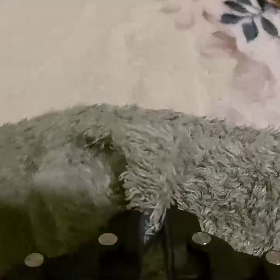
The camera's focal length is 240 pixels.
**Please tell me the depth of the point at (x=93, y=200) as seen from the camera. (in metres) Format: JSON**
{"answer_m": 0.124}

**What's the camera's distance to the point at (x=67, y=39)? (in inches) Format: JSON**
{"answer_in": 6.5}

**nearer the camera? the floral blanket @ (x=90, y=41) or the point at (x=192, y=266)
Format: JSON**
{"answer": "point at (x=192, y=266)"}

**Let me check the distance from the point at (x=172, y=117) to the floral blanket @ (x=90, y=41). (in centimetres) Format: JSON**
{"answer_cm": 8.6}

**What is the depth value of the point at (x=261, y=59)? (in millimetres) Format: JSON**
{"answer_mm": 181}

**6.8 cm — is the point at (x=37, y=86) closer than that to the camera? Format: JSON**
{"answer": false}

